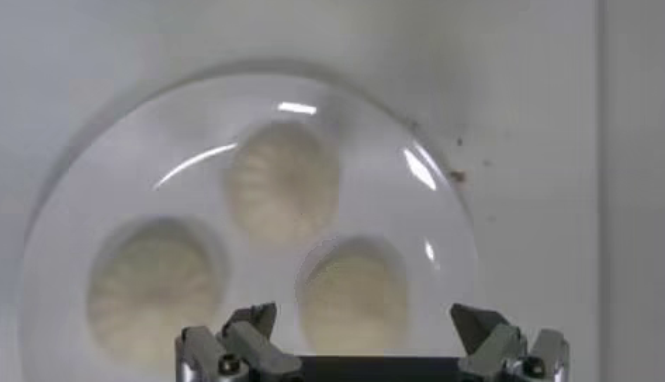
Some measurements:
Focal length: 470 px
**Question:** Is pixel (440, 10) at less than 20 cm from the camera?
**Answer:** No.

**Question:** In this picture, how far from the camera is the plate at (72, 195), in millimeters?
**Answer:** 289 mm.

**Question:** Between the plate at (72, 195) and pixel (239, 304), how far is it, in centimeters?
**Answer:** 12.8 cm.

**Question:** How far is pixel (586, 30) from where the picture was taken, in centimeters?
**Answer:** 44.6 cm.

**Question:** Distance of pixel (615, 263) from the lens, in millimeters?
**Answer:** 414 mm.

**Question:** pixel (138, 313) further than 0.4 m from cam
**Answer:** No.

